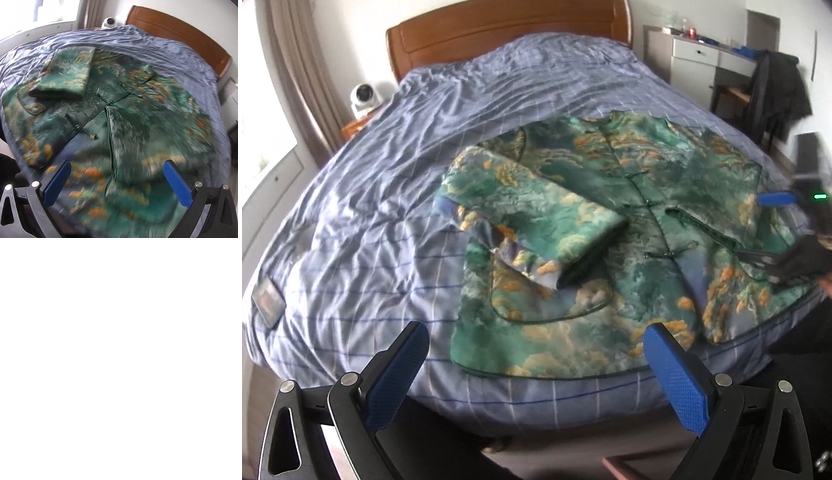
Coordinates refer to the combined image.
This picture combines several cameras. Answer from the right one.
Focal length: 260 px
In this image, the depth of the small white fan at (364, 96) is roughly 154 centimetres.
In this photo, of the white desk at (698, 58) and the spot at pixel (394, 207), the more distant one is the white desk at (698, 58).
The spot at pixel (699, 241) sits 30 centimetres from the camera.
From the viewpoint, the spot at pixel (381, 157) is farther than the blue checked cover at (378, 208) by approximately 16 centimetres.
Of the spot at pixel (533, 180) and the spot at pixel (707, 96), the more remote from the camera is the spot at pixel (707, 96).
